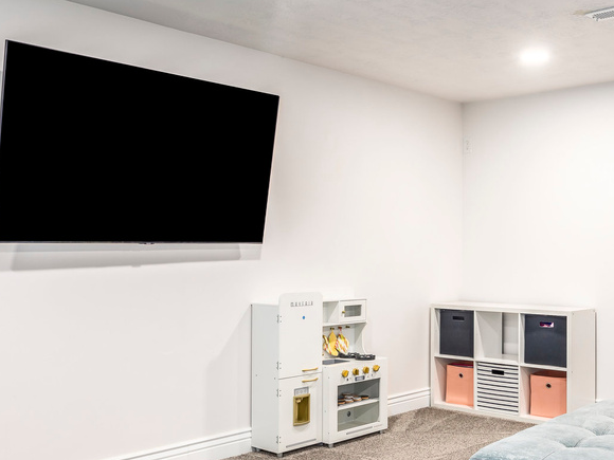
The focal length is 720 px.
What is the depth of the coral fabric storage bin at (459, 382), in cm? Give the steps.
Edge pixels: (459, 362), (459, 404)
Physical size ≈ 33.7 cm
Apparent size = 404 - 362 = 42 px
Distance = focal length * physical size / apparent size = 720 * 33.7 / 42 = 577.7 cm
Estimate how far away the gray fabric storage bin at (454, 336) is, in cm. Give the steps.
Edge pixels: (456, 309), (456, 356)
Physical size ≈ 37.7 cm
Apparent size = 356 - 309 = 47 px
Distance = focal length * physical size / apparent size = 720 * 37.7 / 47 = 577.5 cm
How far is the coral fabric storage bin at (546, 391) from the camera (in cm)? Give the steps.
Edge pixels: (548, 370), (548, 418)
Physical size ≈ 35.3 cm
Apparent size = 418 - 370 = 48 px
Distance = focal length * physical size / apparent size = 720 * 35.3 / 48 = 529.5 cm
